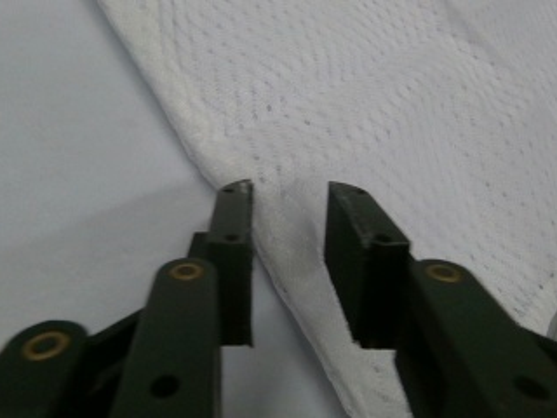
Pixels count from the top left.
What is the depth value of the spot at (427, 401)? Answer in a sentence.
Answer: I'd say 66 millimetres.
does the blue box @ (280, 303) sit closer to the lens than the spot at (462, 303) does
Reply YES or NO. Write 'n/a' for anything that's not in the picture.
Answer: n/a
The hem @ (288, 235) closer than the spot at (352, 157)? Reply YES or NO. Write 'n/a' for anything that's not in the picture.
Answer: YES
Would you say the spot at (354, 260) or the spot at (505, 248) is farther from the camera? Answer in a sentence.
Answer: The farther one is the spot at (505, 248).
